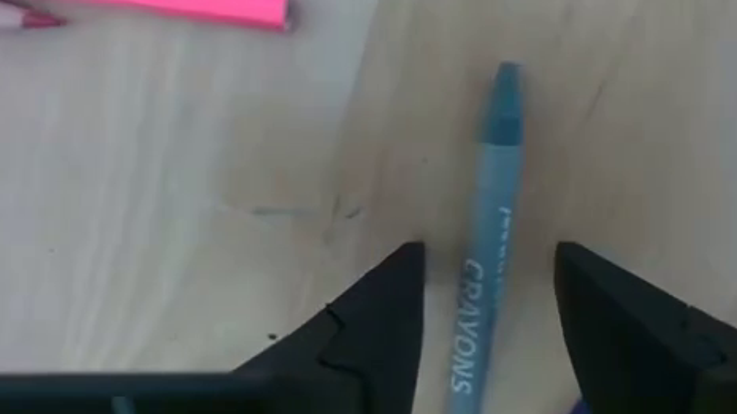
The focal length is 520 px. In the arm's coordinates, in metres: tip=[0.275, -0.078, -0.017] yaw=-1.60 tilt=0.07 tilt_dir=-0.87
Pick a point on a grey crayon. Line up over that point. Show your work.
Grey crayon: at (481, 268)
Going straight down, the gripper lands at: (492, 268)
Gap right in the picture ≈ -0.003 m
Gap up in the picture ≈ 0.006 m
Picture right, in the arm's axes = (cos(yaw), sin(yaw)) = (cos(-1.60), sin(-1.60)) = (-0.029, -1.000)
Picture up, in the arm's axes = (-sin(yaw), cos(yaw)) = (1.000, -0.029)
Move = gap right · picture right + gap up · picture up = -0.003 · (-0.029, -1.000) + 0.006 · (1.000, -0.029) = (0.006, 0.003) m
Target = tip + move = (0.275, -0.078) + (0.006, 0.003) = (0.281, -0.075) m
Length of the move = √(0.006² + 0.003²) = 0.007 m
Lined up to begin with (within 0.02 m)? 0.007 < 0.02, so yes
